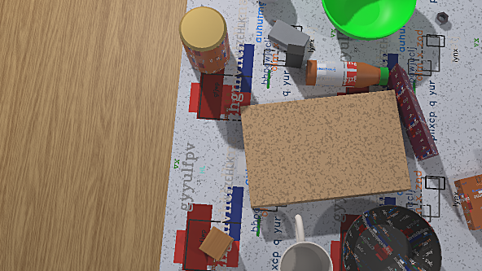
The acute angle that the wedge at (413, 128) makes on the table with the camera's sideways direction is 72 deg.
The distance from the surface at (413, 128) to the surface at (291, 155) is 20.3 cm.
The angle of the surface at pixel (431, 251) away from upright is 22 deg.
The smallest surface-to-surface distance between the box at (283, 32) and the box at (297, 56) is 0.6 cm.
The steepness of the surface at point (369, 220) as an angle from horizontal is 55 deg.
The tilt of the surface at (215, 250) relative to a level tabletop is 0 deg.
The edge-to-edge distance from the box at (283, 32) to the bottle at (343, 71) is 2.0 cm.
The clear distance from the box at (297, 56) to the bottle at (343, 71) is 0.8 cm.
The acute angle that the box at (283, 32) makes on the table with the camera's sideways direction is 31 deg.
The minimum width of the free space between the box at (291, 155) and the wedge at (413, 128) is 0.5 cm.
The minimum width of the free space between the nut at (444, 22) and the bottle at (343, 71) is 13.4 cm.
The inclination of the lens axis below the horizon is 77 deg.
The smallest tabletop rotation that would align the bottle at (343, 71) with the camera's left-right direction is 3 deg.
